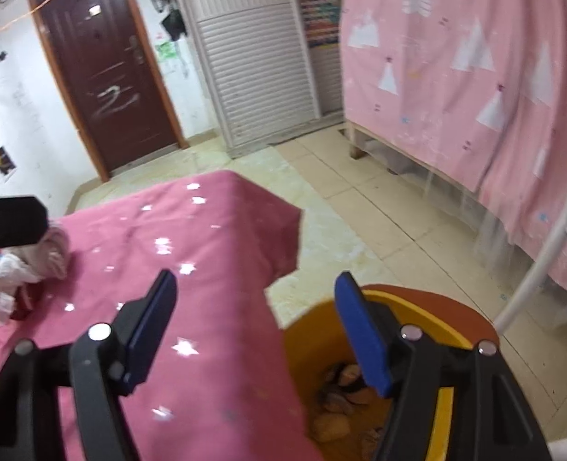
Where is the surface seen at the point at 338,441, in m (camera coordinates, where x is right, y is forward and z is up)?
(0.093, 0.346, -0.328)

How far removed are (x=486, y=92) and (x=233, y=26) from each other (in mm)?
1517

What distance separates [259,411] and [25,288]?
0.258 meters

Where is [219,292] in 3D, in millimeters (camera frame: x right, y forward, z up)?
(-46, 202, -46)

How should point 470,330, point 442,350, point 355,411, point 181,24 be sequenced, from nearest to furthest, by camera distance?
point 442,350
point 355,411
point 470,330
point 181,24

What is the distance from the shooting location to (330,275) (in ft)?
3.698

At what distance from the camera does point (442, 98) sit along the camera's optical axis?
927 mm

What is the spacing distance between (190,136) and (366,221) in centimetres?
184.6

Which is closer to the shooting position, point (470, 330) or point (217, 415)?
point (217, 415)

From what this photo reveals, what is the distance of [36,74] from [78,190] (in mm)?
1206

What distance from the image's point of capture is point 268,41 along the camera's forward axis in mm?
1601

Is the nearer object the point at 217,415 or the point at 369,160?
the point at 217,415

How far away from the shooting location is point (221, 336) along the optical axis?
0.174 m

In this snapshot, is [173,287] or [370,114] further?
[370,114]

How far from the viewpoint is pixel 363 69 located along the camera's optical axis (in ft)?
4.070

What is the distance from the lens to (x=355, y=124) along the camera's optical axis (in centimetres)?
152.8

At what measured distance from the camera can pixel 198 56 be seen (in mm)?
1496

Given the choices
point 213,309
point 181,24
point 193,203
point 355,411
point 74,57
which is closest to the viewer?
point 213,309

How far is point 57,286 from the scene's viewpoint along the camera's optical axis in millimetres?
228

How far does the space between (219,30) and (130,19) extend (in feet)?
3.153

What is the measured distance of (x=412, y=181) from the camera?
4.574ft

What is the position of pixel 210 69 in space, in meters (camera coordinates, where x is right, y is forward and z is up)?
(-0.455, 1.580, 1.035)

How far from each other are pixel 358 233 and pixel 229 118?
3.959 feet
